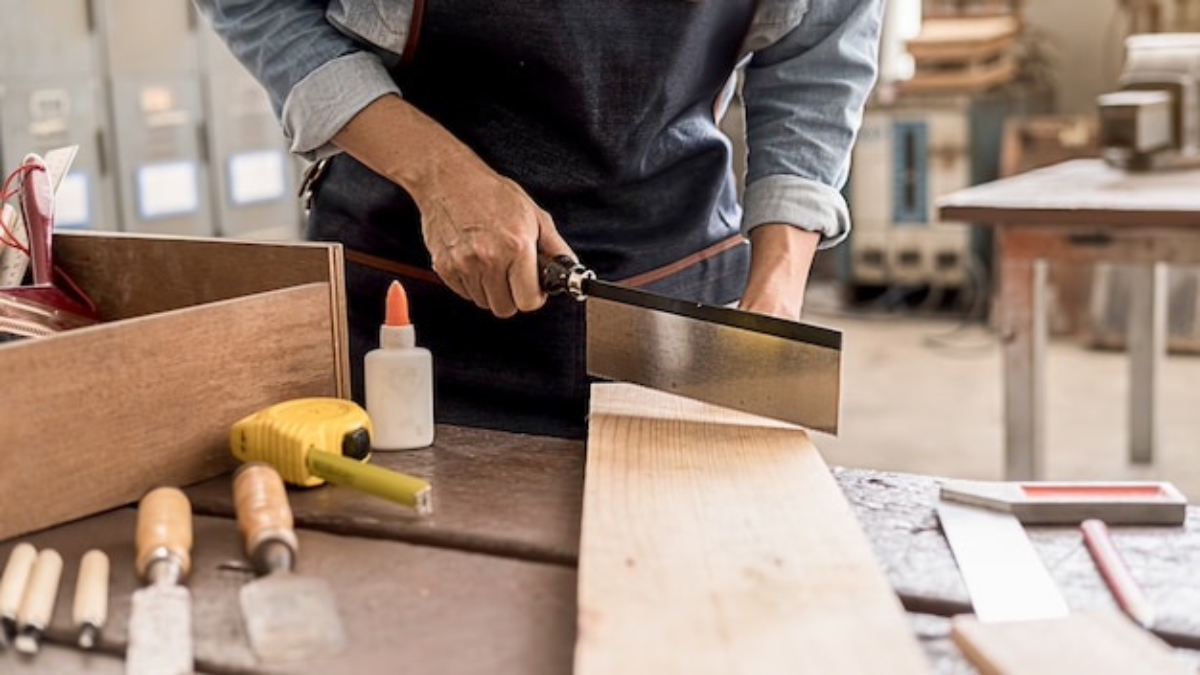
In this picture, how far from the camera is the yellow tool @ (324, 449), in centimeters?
It's roughly 176.5 centimeters from the lens.
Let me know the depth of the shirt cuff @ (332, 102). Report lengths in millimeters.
1971 millimeters.
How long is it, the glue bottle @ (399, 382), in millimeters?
I'd say 141 millimeters.
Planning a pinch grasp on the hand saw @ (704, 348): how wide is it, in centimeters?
I'd put it at 8.0 centimeters.
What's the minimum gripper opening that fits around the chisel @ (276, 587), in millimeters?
Maybe 56 millimeters.
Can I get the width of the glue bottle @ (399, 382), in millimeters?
Around 58 millimeters, I'd say.
